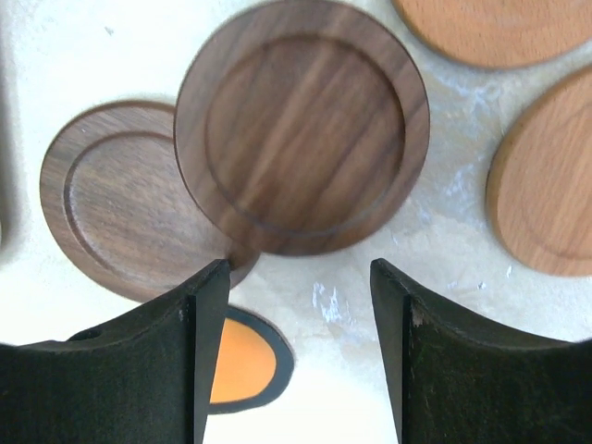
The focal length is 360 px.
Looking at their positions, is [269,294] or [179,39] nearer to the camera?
[179,39]

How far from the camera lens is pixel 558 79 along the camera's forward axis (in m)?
0.127

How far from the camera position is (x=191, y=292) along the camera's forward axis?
0.105m

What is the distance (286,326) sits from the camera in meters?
0.179

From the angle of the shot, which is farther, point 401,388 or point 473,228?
point 473,228

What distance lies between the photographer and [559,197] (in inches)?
5.54

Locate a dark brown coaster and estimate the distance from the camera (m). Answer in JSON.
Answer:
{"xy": [301, 125], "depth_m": 0.128}

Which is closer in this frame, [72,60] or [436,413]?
[436,413]

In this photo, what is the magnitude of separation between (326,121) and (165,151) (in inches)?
2.40

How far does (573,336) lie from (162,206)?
208 mm

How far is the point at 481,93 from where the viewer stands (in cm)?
12.9

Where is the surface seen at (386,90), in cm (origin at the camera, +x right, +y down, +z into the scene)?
(2.8, -4.6, 12.2)

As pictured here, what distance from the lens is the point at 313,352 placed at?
188 millimetres

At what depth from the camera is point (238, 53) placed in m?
0.118

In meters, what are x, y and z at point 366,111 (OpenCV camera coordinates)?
(0.022, -0.040, 0.125)

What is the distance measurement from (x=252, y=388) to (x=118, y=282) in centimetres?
9.2

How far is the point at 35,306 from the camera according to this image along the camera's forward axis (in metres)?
0.175

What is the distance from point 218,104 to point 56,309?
0.133 metres
